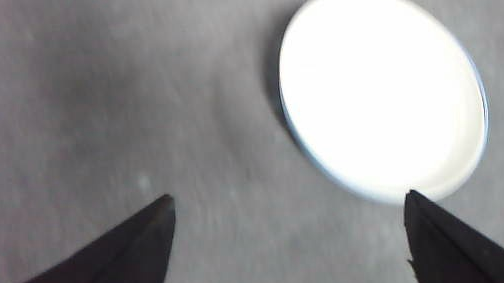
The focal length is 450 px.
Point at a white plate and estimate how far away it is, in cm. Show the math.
Pixel: (382, 93)
Opposite edges: (297, 12), (464, 179)
Apparent span = √((464 - 297)² + (179 - 12)²) = 236 px
Real span ≈ 21.1 cm
Depth = focal length × real span / apparent span = 450 × 21.1 / 236 = 40.2 cm
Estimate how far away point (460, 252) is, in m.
0.088
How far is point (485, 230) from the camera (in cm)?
40.7
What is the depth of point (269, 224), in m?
0.359
